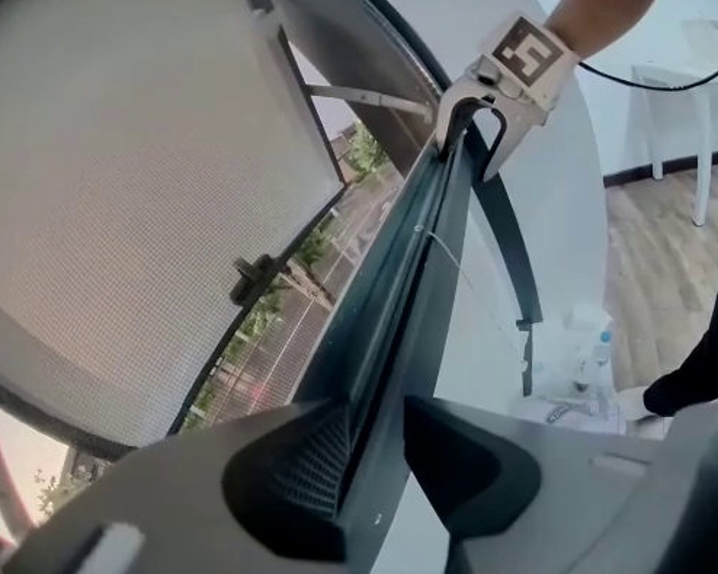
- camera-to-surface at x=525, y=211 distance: 51 cm
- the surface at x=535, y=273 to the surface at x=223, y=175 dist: 94 cm
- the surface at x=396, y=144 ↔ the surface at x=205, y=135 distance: 46 cm
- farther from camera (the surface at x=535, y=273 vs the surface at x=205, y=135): the surface at x=535, y=273
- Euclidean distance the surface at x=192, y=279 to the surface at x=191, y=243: 6 cm
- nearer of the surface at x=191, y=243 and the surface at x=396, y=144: the surface at x=191, y=243
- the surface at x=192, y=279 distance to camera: 34 cm
